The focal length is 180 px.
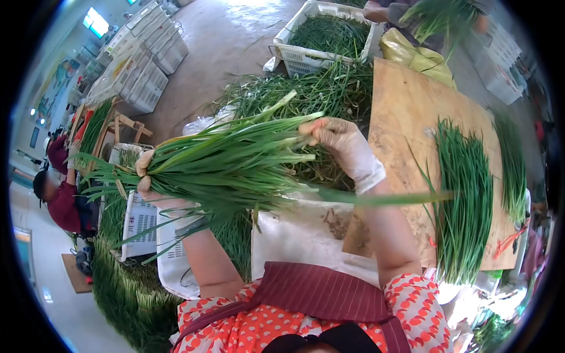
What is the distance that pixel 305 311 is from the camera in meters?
0.191

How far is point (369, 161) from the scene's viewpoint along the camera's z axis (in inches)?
9.61

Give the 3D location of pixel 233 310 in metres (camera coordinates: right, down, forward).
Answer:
(-0.071, 0.187, 0.193)

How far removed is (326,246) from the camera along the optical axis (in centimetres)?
37.6

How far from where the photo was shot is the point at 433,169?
338mm

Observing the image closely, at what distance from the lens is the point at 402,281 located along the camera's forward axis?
19.3cm

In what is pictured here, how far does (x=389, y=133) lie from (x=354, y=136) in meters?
0.227

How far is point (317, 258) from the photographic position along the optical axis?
1.068ft

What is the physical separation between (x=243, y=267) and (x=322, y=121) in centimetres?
70.7

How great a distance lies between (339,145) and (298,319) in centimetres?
24.5

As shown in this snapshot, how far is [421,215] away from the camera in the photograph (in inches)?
12.89

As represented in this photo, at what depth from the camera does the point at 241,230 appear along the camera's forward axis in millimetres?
700

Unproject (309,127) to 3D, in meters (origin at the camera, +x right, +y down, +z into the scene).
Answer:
(0.035, -0.068, 0.248)

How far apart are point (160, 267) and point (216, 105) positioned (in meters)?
1.038

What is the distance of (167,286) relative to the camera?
1.762 ft

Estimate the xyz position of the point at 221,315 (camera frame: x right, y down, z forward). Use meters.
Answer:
(-0.087, 0.192, 0.182)
